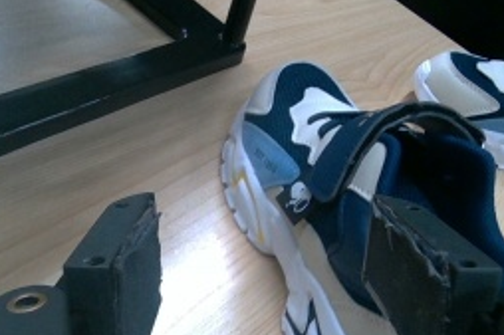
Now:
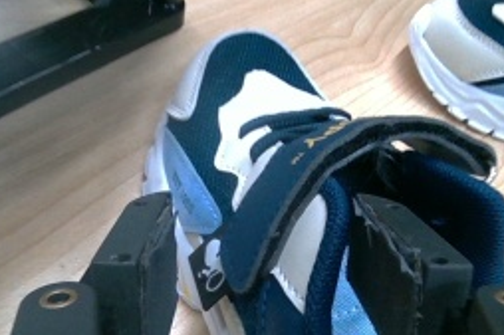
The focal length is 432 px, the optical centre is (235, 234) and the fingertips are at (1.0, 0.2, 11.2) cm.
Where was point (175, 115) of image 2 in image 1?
[256, 112]
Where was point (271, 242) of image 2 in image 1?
[349, 167]
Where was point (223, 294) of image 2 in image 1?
[304, 215]
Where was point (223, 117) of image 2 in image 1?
[293, 113]
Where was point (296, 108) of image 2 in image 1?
[343, 109]
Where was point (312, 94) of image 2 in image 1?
[350, 106]
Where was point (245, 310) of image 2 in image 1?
[324, 220]
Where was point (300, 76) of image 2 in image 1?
[341, 94]
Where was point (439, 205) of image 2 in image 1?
[451, 165]
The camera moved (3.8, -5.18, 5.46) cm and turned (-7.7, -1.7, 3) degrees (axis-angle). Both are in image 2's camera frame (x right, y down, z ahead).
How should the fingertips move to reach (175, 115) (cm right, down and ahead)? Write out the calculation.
Same point in image 1: (256, 112)
Lens distortion: small
Corrected for the turn = (256, 112) rotated by (7.7, 1.7, -3) degrees = (262, 45)
Shift in x = 262 - 175 = 87 px
Pixels from centre = 262 - 235 = 27 px
Depth = (focal length * move right - pixels from centre * move ahead) / shift = (432 * 3.8 - 27 * 5.46) / 87 = (1641.6 - 147.42) / 87 = 1494.18 / 87 = 17.2 cm
Right of the camera = (x - centre x) * depth / focal length = (175 - 235) * 17.2 / 432 = -2.4 cm
Down from the camera = (y - centre y) * depth / focal length = (115 - 234) * 17.2 / 432 = -4.7 cm
Offset = (right, down, depth) - fingertips = (-2.4, -4.7, 17.2) - (1.0, 0.2, 11.2) = (-3.4, -4.9, 6.0) cm
Between the fingers? no
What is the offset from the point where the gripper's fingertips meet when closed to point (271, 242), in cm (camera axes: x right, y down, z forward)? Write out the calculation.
Same point in image 1: (349, 167)
Lens distortion: small
Corrected for the turn = (349, 167) rotated by (7.7, 1.7, -3) degrees = (361, 99)
Shift in y = 99 - 242 = -143 px
Pixels from centre = 99 - 234 = -135 px
Depth = (focal length * move down - pixels from centre * move ahead) / shift = (432 * (-5.18) - (-135) * 5.46) / (-143) = (-2237.76 - (-737.1)) / (-143) = -1500.66 / (-143) = 10.5 cm
Right of the camera = (x - centre x) * depth / focal length = (271 - 235) * 10.5 / 432 = 0.9 cm
Down from the camera = (y - centre y) * depth / focal length = (242 - 234) * 10.5 / 432 = 0.2 cm
Offset = (right, down, depth) - fingertips = (0.9, 0.2, 10.5) - (1.0, 0.2, 11.2) = (-0.1, 0.0, -0.7) cm
Between the fingers? yes
